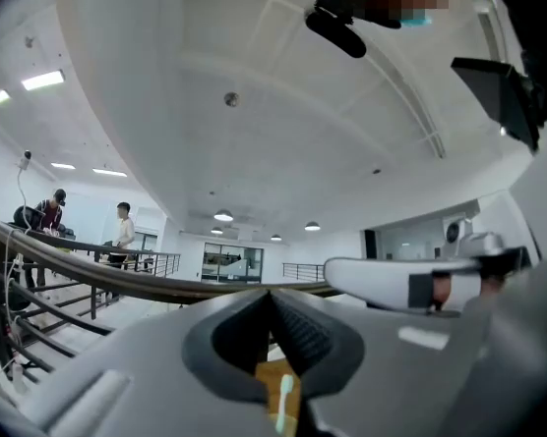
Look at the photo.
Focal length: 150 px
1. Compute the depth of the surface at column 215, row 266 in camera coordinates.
602.2 cm.
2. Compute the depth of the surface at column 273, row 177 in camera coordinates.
382.9 cm.
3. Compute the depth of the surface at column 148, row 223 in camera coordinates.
383.6 cm.
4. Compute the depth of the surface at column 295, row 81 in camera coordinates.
170.9 cm.
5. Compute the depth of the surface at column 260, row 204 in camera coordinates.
515.0 cm.
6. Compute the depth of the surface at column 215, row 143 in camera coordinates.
270.0 cm.
